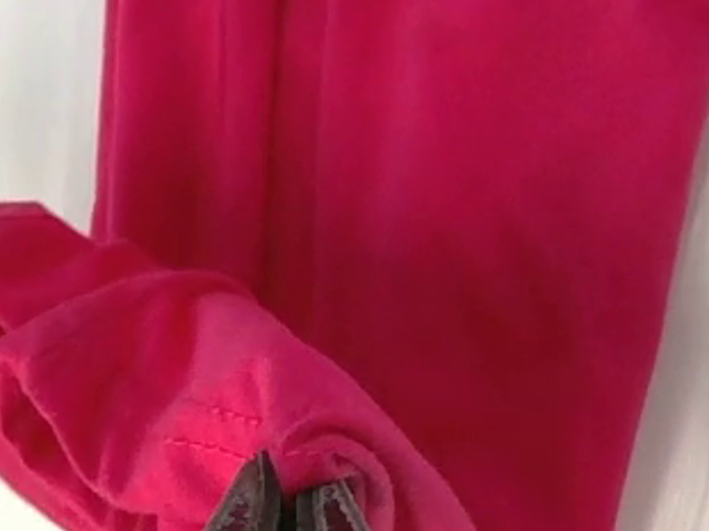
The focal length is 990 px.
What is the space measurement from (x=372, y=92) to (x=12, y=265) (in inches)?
4.26

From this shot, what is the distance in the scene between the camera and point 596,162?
0.230 metres

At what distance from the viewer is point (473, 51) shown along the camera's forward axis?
24.6 centimetres

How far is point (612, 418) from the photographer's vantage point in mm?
227

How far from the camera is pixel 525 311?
238mm

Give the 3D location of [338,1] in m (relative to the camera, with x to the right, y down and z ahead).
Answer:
(-0.005, -0.070, 0.268)

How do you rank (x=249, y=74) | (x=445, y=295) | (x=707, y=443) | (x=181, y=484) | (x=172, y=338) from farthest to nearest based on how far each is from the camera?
(x=249, y=74) → (x=445, y=295) → (x=707, y=443) → (x=172, y=338) → (x=181, y=484)

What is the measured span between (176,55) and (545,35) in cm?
11.2

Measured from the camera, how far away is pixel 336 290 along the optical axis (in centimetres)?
26.8

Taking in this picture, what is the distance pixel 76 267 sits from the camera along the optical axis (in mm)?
200

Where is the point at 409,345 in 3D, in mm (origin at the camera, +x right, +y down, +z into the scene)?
(14, 21, 255)

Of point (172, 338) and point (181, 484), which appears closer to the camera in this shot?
point (181, 484)

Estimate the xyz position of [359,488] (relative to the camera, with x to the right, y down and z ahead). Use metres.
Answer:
(0.001, 0.031, 0.136)

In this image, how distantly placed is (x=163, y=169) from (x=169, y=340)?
0.424ft

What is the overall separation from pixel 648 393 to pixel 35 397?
139 millimetres

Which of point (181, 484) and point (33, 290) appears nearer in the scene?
point (181, 484)

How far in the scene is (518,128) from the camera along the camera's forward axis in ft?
0.787

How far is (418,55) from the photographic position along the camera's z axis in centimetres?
25.4

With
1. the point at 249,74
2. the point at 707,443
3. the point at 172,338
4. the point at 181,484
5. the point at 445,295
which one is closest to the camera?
the point at 181,484

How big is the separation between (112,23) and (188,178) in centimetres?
6.7

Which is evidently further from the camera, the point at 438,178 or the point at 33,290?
the point at 438,178

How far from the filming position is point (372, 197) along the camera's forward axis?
0.263m

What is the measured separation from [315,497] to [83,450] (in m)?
0.060
